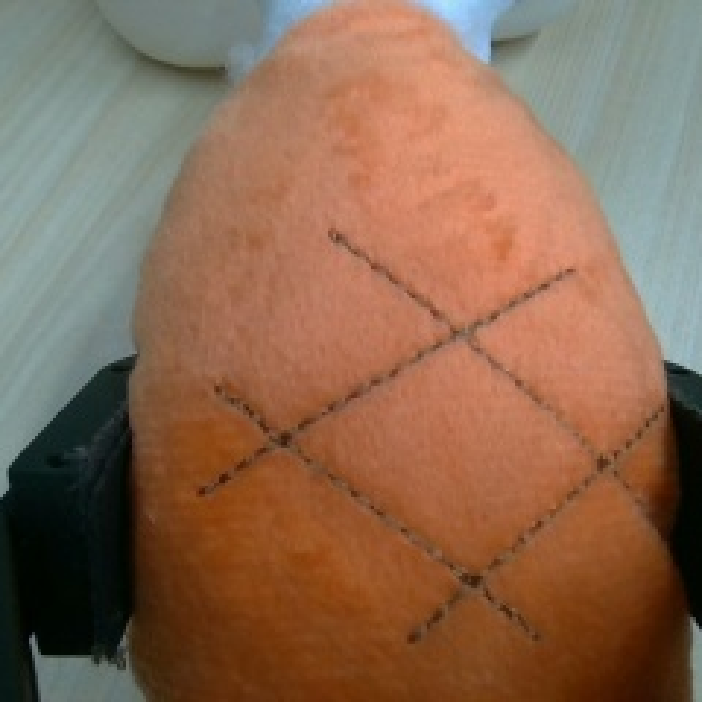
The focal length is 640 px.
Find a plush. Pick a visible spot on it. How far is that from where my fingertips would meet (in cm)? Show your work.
Where the fingertips would meet: at (391, 387), depth ~ 11.2 cm
Plush: at (405, 481), depth ~ 6.4 cm
Forward = object depth - fingertip depth = 6.4 - 11.2 = -4.8 cm
Right of the fingertips ~ -0.3 cm
Down from the fingertips ~ 0.7 cm
Total distance = sqrt(forward**2 + right**2 + down**2) = sqrt((-4.8)**2 + (-0.3)**2 + 0.7**2) = 4.9 cm
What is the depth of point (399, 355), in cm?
6.6
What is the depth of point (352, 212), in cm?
6.9
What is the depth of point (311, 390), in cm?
6.6
